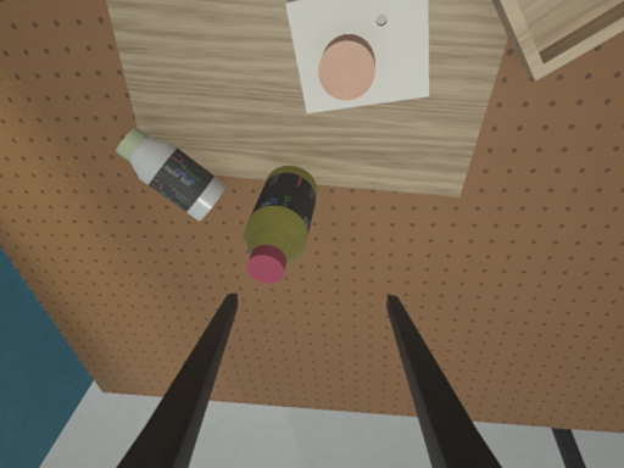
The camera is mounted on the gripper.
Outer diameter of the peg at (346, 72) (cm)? 4.2
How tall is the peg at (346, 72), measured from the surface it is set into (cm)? 2.5
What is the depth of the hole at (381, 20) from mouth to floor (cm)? 0.8
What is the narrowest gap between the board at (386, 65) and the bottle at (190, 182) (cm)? 11.3
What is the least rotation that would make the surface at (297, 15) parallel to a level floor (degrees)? 0
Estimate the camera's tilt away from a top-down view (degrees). 38
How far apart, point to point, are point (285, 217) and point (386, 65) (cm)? 14.3
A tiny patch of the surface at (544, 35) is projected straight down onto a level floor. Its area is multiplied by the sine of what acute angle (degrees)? 90
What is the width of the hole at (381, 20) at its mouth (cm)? 0.8
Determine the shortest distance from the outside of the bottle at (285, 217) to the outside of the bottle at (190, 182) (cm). 3.6
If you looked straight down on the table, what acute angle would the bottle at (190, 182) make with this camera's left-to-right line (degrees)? 41
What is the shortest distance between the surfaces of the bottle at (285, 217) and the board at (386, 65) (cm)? 6.2
